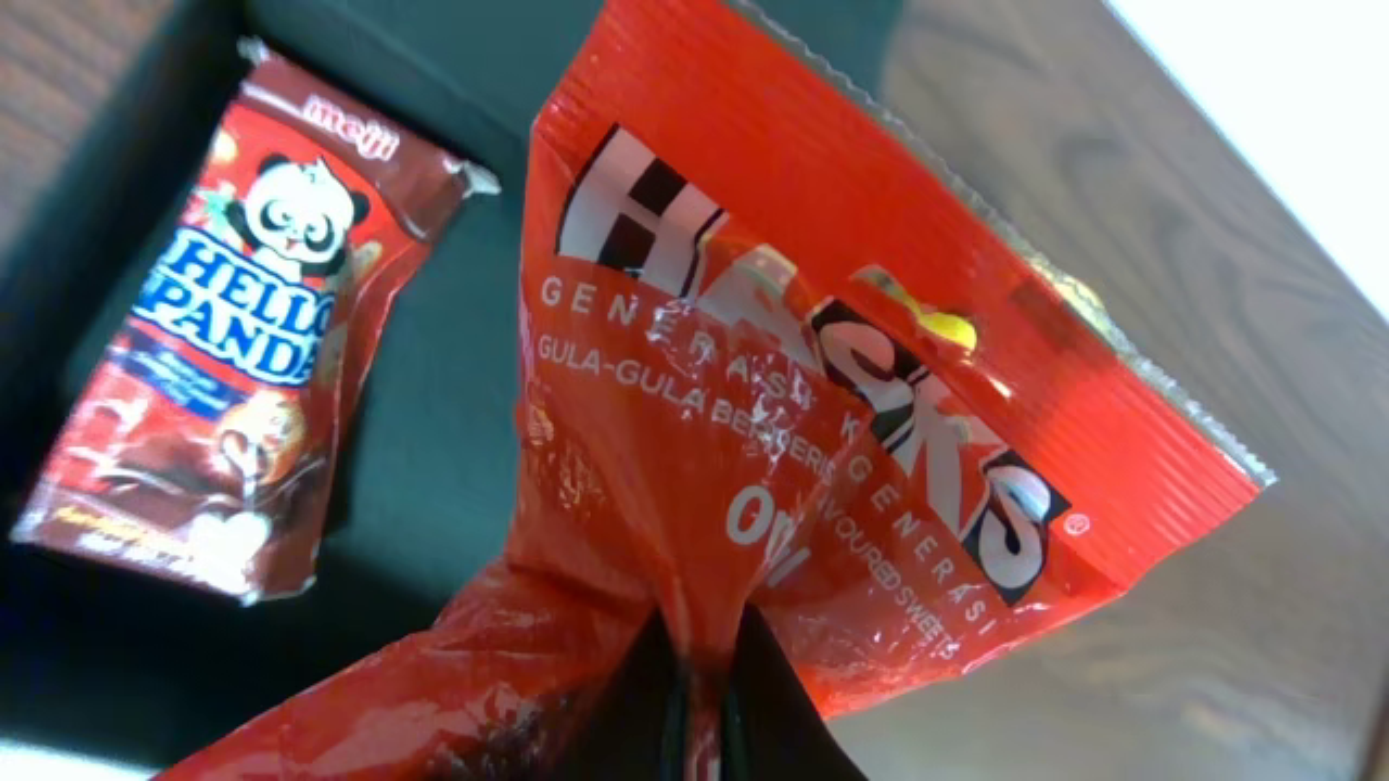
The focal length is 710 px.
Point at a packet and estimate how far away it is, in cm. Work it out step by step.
Location: (181, 495)
Edge pixels: (153, 574), (373, 111)
Span in pixels = √((373 − 153)² + (574 − 111)²) = 513 px
Real span ≈ 13.5 cm
Distance = focal length × real span / span in pixels = 710 × 13.5 / 513 = 18.7 cm
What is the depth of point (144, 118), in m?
0.211
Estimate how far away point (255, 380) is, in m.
0.184
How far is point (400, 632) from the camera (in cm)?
25.5
